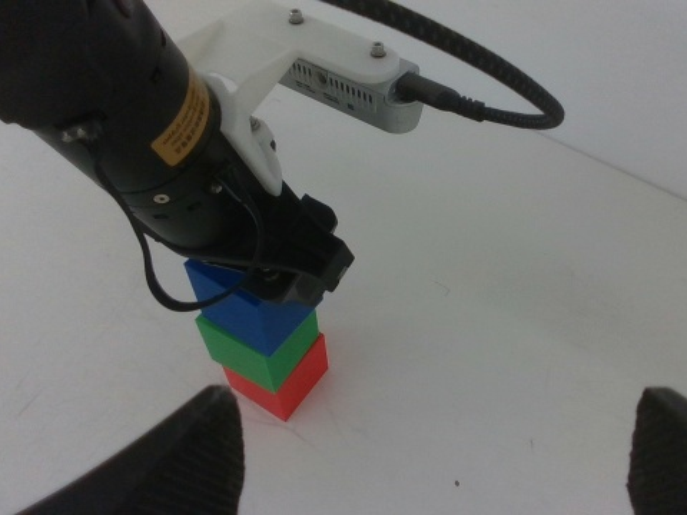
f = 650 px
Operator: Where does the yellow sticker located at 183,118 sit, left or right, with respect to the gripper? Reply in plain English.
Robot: The side of the gripper that the yellow sticker located at 183,118 is on is the left.
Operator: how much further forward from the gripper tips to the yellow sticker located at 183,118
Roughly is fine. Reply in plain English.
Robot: The forward offset of the yellow sticker located at 183,118 from the gripper's fingertips along the gripper's axis is 11 cm.
